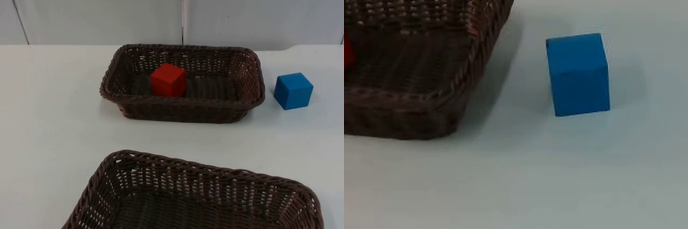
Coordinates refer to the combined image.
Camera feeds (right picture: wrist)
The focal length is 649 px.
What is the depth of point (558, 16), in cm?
68.2
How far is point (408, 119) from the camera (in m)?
0.532
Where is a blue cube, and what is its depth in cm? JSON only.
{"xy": [579, 74], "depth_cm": 54.9}
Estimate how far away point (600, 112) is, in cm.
58.2
